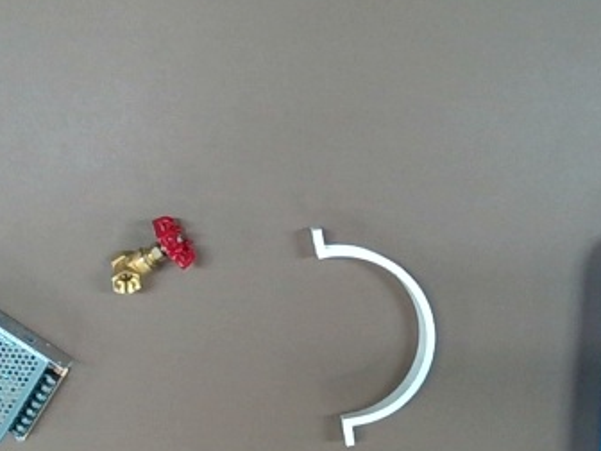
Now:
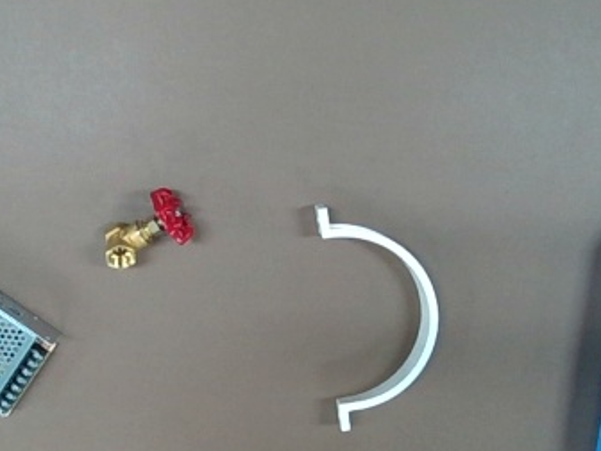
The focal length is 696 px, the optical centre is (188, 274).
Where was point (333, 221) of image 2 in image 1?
[328, 241]
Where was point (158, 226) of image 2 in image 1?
[161, 252]
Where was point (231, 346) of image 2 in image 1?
[236, 365]
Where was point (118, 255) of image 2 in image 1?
[124, 280]
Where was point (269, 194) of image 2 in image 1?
[266, 218]
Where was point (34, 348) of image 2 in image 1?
[47, 373]
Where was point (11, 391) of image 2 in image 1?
[26, 415]
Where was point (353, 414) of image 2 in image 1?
[356, 429]
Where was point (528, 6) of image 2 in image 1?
[505, 31]
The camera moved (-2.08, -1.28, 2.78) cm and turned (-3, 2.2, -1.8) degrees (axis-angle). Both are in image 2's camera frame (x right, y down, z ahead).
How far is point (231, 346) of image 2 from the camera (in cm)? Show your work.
Same point in image 1: (236, 365)
Lens distortion: small
With the camera's turn undone = (236, 365) rotated by (3, -2.2, 1.8) degrees = (207, 329)
Parallax in x = 207 − 231 = -24 px
Pixels from centre = 207 − 188 = 19 px
Depth = (focal length × move right − pixels from centre × move ahead) / parallax = (696 × (-2.08) − 19 × 2.78) / (-24) = (-1447.68 − 52.82) / (-24) = -1500.5 / (-24) = 62.5 cm
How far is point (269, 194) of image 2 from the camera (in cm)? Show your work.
Same point in image 1: (266, 218)
Lens distortion: small
With the camera's turn undone = (266, 218) rotated by (3, -2.2, 1.8) degrees = (242, 183)
Parallax in x = 242 − 269 = -27 px
Pixels from centre = 242 − 188 = 54 px
Depth = (focal length × move right − pixels from centre × move ahead) / parallax = (696 × (-2.08) − 54 × 2.78) / (-27) = (-1447.68 − 150.12) / (-27) = -1597.8 / (-27) = 59.2 cm
